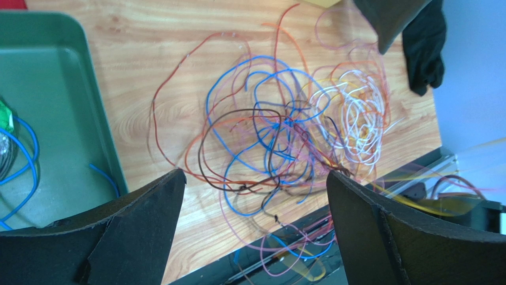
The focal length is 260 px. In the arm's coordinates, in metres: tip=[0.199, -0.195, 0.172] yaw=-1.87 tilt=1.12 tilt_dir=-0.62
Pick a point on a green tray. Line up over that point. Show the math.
Green tray: at (50, 93)
Where the gripper would land: (177, 179)
Offset right in the image ≈ -0.119 m
Offset up in the image ≈ 0.073 m
Image right, in the arm's axes = (cos(yaw), sin(yaw)) = (cos(-1.87), sin(-1.87)) = (-0.295, -0.956)
Image up, in the arm's axes = (-sin(yaw), cos(yaw)) = (0.956, -0.295)
Move = offset right × image right + offset up × image up = -0.119 × (-0.295, -0.956) + 0.073 × (0.956, -0.295) = (0.105, 0.092) m
Goal = tip + move = (0.199, -0.195) + (0.105, 0.092) = (0.304, -0.103) m
Distance to move = √(0.105² + 0.092²) = 0.140 m
Lined up to begin with (within 0.02 m)? 0.140 ≥ 0.02, so no
